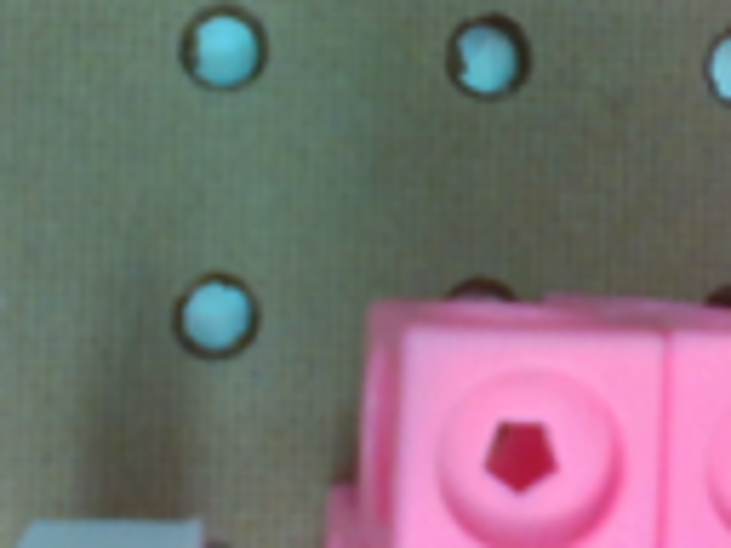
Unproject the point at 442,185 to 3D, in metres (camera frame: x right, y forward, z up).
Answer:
(0.007, 0.167, 0.008)

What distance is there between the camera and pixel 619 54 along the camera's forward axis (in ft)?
0.55

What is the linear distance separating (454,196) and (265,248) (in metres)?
0.02

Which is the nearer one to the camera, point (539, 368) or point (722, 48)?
point (539, 368)

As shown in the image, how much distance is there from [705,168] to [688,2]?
16 mm

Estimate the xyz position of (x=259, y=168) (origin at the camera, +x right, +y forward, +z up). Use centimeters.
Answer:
(-1.0, 16.5, 1.0)

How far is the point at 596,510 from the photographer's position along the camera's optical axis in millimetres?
132

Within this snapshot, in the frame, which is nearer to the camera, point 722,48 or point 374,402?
point 374,402

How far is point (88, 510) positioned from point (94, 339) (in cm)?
1.6

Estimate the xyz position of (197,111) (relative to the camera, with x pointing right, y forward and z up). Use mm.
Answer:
(-16, 163, 15)

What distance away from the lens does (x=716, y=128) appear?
171 millimetres

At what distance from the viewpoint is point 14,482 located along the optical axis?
0.537ft

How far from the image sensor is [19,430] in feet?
0.54

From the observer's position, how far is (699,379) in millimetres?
131

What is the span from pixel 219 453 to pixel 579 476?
4.5cm

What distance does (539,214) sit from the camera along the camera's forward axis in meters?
0.17

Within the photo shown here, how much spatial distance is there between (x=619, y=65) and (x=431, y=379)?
0.05 m

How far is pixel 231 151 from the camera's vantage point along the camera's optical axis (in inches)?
6.46

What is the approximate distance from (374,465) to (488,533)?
0.01 meters

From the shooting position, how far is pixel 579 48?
0.552 feet
